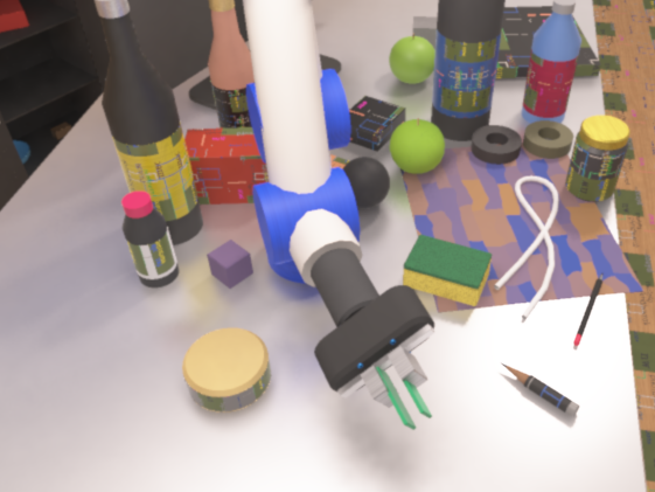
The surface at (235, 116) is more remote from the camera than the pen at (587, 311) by 19.4 centimeters.
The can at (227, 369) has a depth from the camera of 68.8 centimeters.
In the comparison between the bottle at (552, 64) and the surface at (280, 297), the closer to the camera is the surface at (280, 297).
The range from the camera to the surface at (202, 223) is 89.9 centimeters.
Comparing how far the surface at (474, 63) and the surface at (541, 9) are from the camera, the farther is the surface at (541, 9).
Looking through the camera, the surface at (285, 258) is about 67.6 centimeters away.
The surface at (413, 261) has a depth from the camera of 78.4 centimeters.
